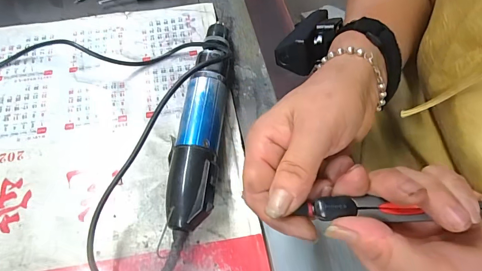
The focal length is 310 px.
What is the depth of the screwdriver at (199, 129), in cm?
29.6
